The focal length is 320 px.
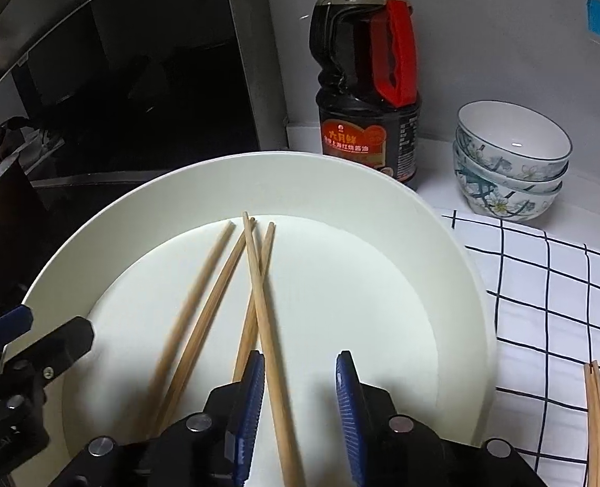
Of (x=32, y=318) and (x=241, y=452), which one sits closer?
(x=241, y=452)

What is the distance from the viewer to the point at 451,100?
312 mm

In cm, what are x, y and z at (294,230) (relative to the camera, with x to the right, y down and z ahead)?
(-0.5, -1.1, 26.1)

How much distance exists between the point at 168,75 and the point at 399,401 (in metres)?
0.39

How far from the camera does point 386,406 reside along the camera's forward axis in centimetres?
8.3

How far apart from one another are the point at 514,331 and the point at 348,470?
15.6 cm

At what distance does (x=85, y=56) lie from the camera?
325 millimetres

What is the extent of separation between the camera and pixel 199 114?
0.35 m

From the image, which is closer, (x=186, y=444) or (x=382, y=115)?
(x=186, y=444)

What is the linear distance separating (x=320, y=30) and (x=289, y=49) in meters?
0.13

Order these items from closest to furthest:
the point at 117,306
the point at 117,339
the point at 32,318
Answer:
the point at 32,318 < the point at 117,339 < the point at 117,306

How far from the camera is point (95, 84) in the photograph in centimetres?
35.7

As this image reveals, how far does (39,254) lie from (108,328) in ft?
0.43

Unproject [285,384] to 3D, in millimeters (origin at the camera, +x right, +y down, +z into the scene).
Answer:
(-8, 79, 168)

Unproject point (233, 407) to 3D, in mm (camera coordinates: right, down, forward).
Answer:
(-19, 46, 81)

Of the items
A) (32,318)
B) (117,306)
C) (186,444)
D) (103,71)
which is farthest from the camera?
(103,71)

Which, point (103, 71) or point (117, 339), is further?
point (103, 71)

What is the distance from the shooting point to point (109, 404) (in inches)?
6.48

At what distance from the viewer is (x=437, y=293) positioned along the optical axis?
17.3 centimetres

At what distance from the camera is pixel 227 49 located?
0.918 feet

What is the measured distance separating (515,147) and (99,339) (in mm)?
392

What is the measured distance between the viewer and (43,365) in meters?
0.10
